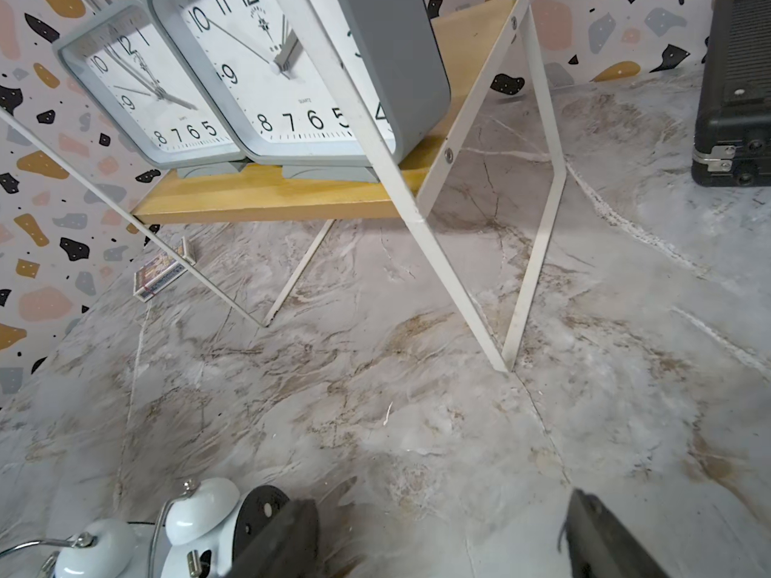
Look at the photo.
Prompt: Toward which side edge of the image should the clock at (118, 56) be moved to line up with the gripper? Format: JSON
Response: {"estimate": "right"}

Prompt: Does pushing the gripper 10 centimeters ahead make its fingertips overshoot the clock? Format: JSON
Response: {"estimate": false}

